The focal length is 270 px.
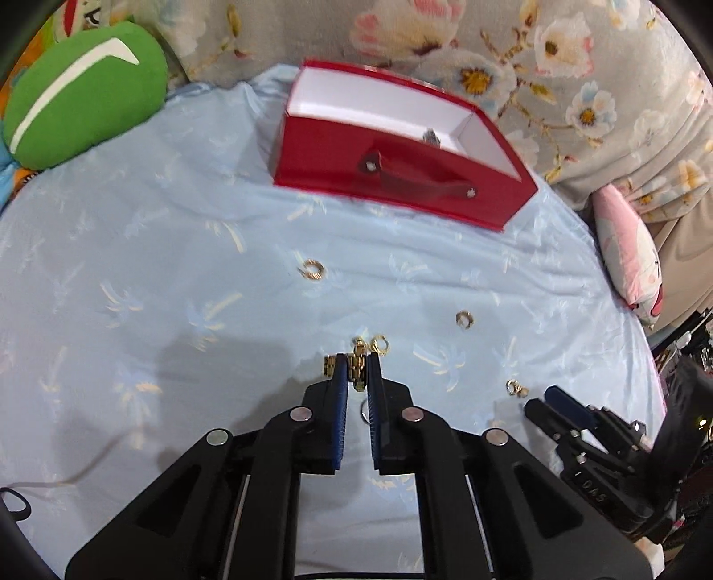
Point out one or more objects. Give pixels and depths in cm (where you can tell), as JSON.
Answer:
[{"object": "pink pillow", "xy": [628, 263]}, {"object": "green cushion", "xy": [80, 93]}, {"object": "gold chain bracelet", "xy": [356, 366]}, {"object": "red box", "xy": [401, 178], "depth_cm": 24.5}]

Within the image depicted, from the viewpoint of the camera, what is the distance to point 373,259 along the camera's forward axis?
253mm

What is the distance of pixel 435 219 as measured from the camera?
32.2 cm

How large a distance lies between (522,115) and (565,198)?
0.281 metres

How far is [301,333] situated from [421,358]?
9.5cm

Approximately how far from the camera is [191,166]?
0.253 m

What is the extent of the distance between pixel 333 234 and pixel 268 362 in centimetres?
13.7

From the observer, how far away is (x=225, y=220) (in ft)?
0.738

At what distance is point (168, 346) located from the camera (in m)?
0.153

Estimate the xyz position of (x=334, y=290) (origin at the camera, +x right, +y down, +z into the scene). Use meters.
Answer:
(-0.017, 0.001, 0.221)

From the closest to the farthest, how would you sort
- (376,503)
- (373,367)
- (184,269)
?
(373,367)
(376,503)
(184,269)

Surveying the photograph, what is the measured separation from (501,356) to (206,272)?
0.273 m

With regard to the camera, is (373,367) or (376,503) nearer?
(373,367)

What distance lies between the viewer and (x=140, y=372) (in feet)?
0.440

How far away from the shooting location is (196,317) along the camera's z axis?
171 mm

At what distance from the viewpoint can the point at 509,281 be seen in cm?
30.4

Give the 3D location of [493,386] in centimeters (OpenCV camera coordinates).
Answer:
(12.2, 8.5, 21.1)

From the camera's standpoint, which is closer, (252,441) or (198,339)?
(252,441)
